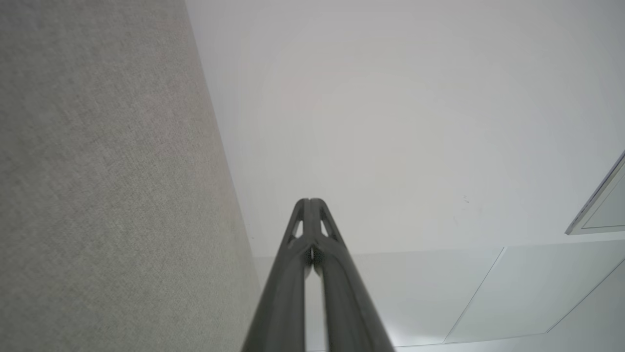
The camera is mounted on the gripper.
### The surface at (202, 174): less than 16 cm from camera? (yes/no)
No

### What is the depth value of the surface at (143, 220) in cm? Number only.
19.6

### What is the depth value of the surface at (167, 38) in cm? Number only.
25.5

